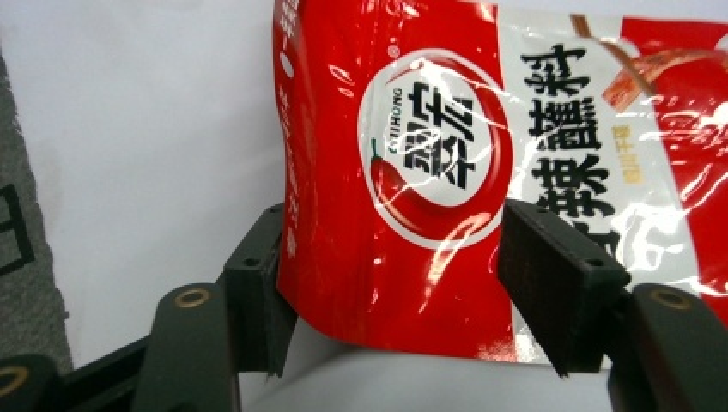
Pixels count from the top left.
**Question:** How much depth separates point <423, 272> from point <359, 83>? Tell me briefly.
**Answer:** Depth difference is 0.023 meters.

**Question:** Can you tell how far the bag seen at <447, 155> is from the camera? Tell me briefly.
**Answer:** 0.144 meters.

**Question:** Check which of point <514, 345> and point <406, 112> is farther from the camera. Tell me briefly.
**Answer:** Point <406, 112>, I'd say.

**Question:** Estimate depth: point <471, 151>. Tell me briefly.
**Answer:** It's 0.146 meters away.

**Question:** How far off is point <704, 296> from whoever took this picture? Tell me briefly.
**Answer:** Somewhere near 0.124 meters.

**Question:** How far does point <105, 115> lie from the point of view of this shot? Tell me briefly.
**Answer:** 0.151 meters or so.

